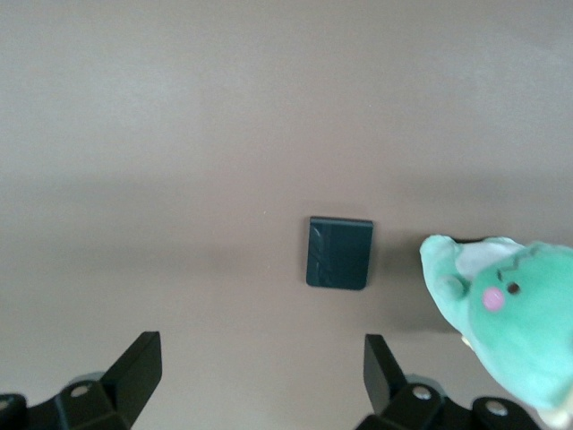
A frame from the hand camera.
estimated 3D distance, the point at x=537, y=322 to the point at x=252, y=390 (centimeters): 36.9
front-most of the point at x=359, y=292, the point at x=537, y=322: point at x=537, y=322
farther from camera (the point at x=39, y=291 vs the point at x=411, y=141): point at x=39, y=291
